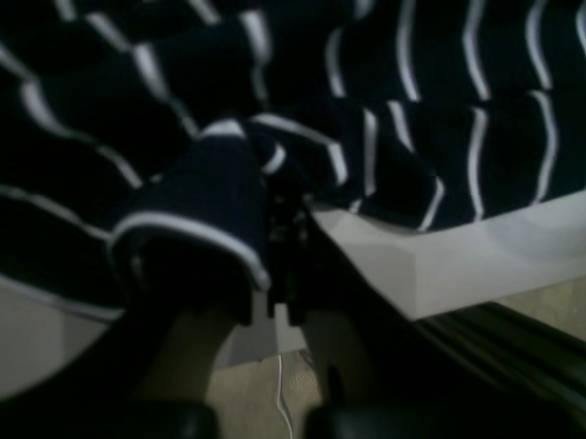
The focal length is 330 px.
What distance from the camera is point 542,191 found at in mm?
155

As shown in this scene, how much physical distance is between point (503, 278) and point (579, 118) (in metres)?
0.078

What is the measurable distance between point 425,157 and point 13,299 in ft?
0.553

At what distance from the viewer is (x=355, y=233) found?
0.475 feet

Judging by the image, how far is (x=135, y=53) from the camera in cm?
10.9

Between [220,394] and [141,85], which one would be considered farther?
[220,394]

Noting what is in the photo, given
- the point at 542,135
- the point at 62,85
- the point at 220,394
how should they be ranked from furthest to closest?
the point at 220,394 → the point at 542,135 → the point at 62,85

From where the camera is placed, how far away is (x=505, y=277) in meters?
0.162

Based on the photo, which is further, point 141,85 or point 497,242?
point 497,242

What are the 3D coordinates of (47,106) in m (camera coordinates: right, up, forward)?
(-0.082, 0.038, 0.105)

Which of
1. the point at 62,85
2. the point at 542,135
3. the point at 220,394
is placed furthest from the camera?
the point at 220,394

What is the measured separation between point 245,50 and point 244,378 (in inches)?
38.12

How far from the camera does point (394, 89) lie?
138 millimetres

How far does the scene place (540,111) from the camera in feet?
0.494

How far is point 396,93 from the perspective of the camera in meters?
0.139

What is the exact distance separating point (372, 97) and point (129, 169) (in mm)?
99

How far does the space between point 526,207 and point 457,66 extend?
7.0 cm

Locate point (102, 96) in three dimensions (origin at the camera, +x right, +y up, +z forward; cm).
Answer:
(-6.5, 4.2, 10.8)

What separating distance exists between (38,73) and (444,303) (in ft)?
0.611

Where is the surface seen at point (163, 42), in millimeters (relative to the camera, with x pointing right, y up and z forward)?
(-44, 61, 111)

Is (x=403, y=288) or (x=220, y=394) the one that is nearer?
(x=403, y=288)

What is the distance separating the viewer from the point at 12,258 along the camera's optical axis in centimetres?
11.0

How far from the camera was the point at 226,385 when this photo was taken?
3.027 ft
